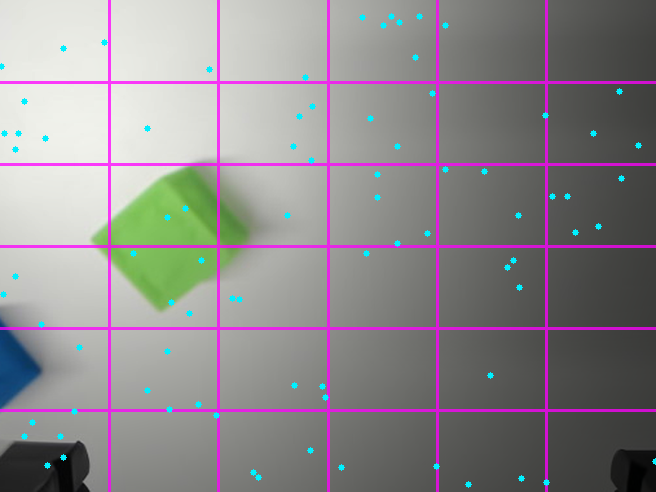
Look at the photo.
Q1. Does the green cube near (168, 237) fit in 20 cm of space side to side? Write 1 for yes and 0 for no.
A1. 1

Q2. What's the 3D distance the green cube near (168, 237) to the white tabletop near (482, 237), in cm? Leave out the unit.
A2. 18.5

